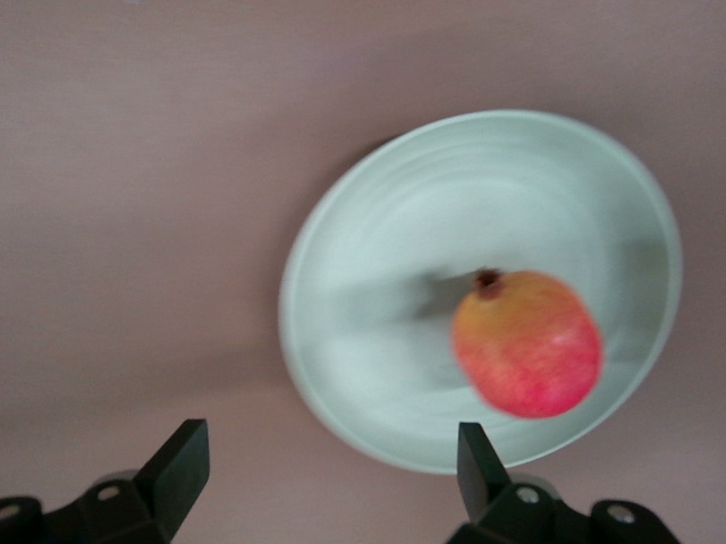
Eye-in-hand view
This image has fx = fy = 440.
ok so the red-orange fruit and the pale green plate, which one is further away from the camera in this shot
the pale green plate
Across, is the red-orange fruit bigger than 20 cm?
no
